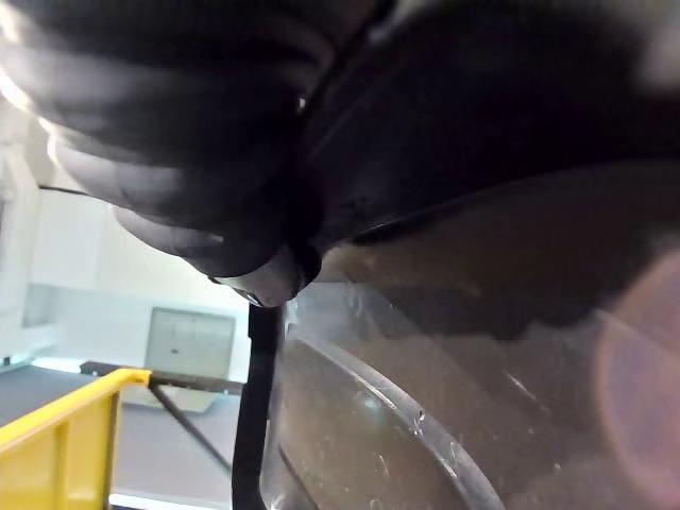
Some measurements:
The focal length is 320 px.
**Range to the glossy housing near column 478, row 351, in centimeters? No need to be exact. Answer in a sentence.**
In this image, the depth of the glossy housing near column 478, row 351 is roughly 7 centimeters.

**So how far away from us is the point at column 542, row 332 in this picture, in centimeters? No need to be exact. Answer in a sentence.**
From the viewpoint of this photo, the point at column 542, row 332 is 6 centimeters away.

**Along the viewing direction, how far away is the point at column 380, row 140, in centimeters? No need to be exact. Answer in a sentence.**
Measured from the camera, the point at column 380, row 140 is 7 centimeters away.

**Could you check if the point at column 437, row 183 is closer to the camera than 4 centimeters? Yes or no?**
No

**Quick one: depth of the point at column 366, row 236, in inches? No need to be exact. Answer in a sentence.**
Relative to the camera, the point at column 366, row 236 sits at a depth of 3 inches.

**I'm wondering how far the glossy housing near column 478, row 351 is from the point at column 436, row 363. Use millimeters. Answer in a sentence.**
The glossy housing near column 478, row 351 lies at a distance from the point at column 436, row 363 of about 10 millimeters.

